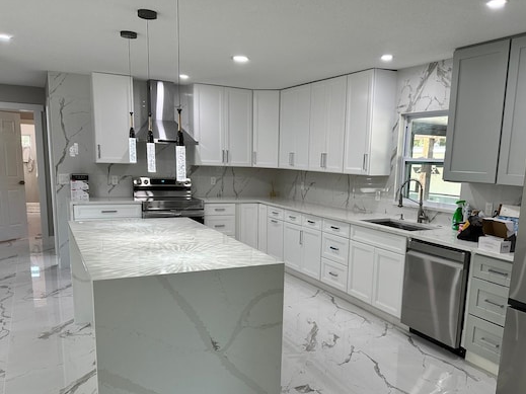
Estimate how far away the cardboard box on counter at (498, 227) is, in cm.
300.8
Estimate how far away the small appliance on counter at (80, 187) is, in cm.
517.2
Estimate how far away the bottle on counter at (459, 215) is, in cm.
382.4
